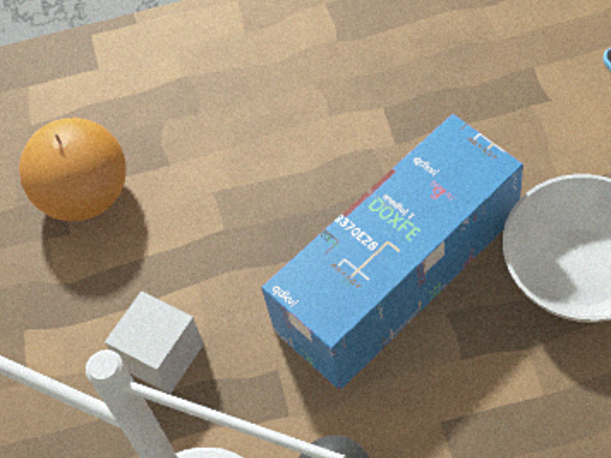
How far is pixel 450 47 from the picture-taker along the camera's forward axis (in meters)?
1.024

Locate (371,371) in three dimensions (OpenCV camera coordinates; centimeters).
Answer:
(5.0, 10.6, 87.5)

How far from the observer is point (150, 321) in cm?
86.5

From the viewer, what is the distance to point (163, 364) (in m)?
0.852

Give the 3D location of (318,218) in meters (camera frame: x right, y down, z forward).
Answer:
(0.011, -0.008, 0.948)

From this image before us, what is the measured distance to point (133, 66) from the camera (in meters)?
1.050

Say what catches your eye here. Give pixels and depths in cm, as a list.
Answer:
- cube (155, 342): 85.6 cm
- bowl (587, 247): 90.3 cm

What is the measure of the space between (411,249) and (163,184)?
24.6 cm

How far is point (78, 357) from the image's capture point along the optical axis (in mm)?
908

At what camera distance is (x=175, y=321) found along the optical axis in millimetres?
862

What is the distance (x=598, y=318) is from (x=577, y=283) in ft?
0.198

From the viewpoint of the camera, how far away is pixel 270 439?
1.861 ft

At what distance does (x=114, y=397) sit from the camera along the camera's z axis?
609 millimetres

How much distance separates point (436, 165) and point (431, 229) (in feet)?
0.182

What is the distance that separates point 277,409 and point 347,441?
29.5cm
